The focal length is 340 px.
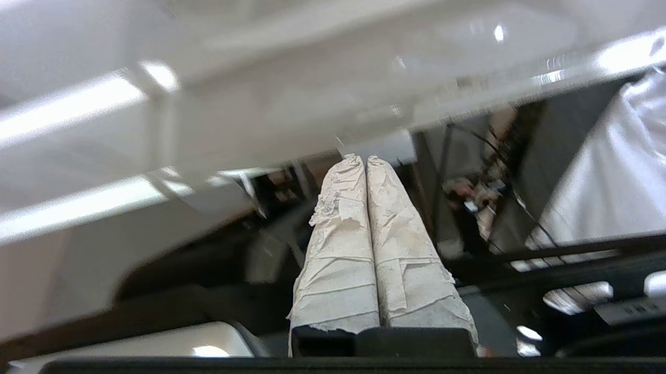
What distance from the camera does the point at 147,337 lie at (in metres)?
0.24

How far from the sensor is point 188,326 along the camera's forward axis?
0.24 metres

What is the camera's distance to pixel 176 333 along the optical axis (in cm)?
23.5

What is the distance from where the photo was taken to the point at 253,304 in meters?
0.24

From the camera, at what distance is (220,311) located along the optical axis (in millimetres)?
247

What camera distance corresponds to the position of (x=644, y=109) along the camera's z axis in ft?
1.75

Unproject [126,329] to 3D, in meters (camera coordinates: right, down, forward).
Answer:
(-0.159, 0.110, 0.255)

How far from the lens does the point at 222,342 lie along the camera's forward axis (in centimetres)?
22.2

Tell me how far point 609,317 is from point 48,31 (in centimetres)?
64.2

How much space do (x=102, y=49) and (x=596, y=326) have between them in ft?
1.96

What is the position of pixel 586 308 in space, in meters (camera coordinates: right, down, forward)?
(0.140, 0.067, 0.181)

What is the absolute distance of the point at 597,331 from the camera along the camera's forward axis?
6.77 inches

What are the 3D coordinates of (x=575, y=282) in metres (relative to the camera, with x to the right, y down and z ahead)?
(0.136, 0.054, 0.184)

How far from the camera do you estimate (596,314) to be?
17.5cm
